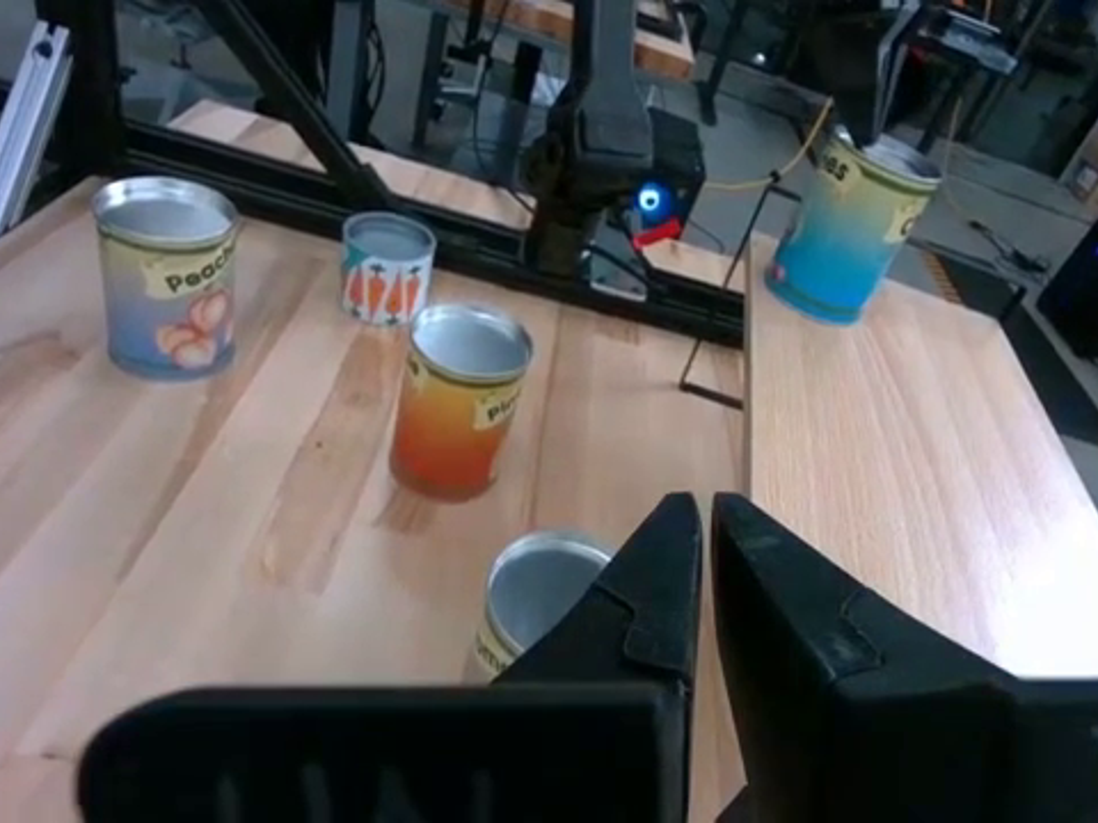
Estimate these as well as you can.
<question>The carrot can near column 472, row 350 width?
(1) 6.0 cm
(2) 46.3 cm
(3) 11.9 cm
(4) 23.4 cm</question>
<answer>1</answer>
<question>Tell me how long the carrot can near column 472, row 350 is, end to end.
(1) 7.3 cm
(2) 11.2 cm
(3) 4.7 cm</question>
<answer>2</answer>
